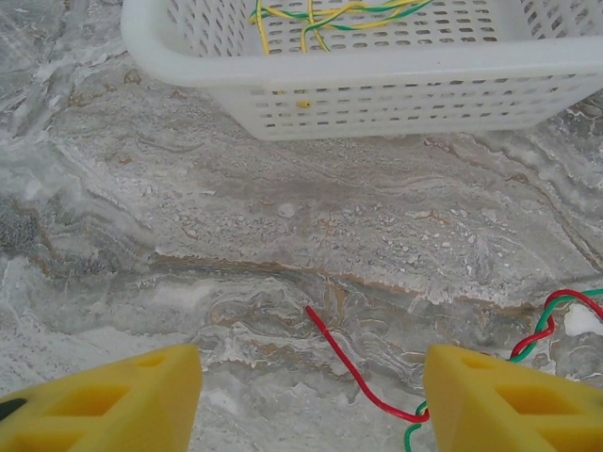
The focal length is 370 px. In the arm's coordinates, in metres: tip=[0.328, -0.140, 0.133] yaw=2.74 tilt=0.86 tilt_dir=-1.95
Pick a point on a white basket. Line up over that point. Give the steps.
White basket: at (465, 65)
Spot straight below the gripper: (318, 377)
Error right in the picture ≈ 0.059 m
Error up in the picture ≈ 0.105 m
Picture right, in the arm's axes = (cos(yaw), sin(yaw)) = (cos(2.74), sin(2.74)) = (-0.920, 0.391)
Picture up, in the arm's axes = (-sin(yaw), cos(yaw)) = (-0.391, -0.920)
Move = error right · picture right + error up · picture up = 0.059 · (-0.920, 0.391) + 0.105 · (-0.391, -0.920) = (-0.095, -0.074) m
Target = tip + move = (0.328, -0.140) + (-0.095, -0.074) = (0.233, -0.214) m
Length of the move = √((-0.095)² + (-0.074)²) = 0.120 m
Lined up before the move (within 0.02 m)? 0.120 ≥ 0.02, so no
